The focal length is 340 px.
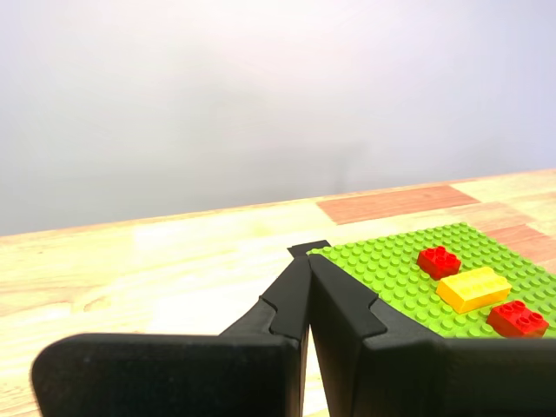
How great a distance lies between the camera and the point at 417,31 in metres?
1.070

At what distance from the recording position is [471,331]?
304mm

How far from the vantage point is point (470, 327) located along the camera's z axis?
0.312 m

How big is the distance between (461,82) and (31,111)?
132.8 centimetres

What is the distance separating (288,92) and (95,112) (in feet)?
1.727

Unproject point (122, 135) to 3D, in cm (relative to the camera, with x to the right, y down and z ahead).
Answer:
(-40.7, -19.0, 90.1)

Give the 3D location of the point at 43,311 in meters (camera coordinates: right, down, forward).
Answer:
(-0.215, 0.096, 0.312)

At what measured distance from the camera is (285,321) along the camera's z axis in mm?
63

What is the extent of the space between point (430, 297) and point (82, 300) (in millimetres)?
343

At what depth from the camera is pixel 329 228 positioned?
1.540 ft

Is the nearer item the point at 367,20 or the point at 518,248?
the point at 518,248

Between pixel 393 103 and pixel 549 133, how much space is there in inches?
33.50

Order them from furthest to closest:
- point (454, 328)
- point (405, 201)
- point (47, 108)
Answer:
point (47, 108), point (405, 201), point (454, 328)

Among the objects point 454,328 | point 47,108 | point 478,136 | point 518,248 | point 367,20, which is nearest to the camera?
point 454,328

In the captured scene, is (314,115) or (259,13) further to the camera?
(314,115)

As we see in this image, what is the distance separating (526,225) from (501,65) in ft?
3.318

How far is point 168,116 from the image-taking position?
92.1 centimetres

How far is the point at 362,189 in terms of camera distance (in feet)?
4.168

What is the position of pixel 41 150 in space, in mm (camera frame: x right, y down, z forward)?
(-588, -143, 849)

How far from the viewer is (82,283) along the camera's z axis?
0.348m

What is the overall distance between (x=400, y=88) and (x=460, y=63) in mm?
249

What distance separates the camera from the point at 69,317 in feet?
1.007
